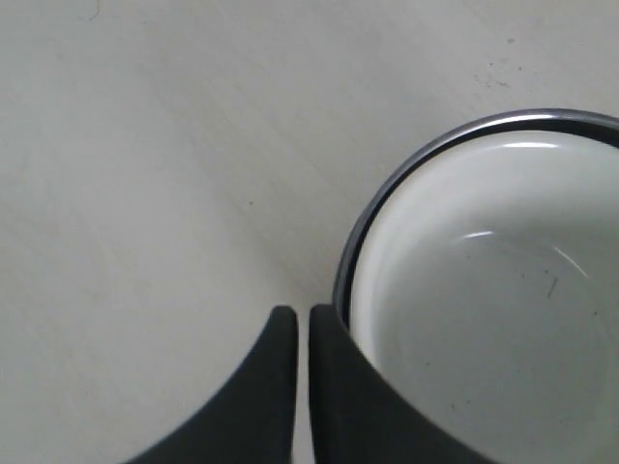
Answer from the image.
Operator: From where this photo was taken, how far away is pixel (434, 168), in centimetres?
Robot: 14.2 cm
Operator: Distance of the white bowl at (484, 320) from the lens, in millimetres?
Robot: 205 mm
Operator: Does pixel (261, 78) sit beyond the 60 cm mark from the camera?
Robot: No
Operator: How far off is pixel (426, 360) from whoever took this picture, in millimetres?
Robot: 202 mm
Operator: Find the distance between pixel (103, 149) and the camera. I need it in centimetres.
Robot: 23.8 cm
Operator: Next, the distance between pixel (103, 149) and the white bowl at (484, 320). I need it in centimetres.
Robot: 19.6 cm
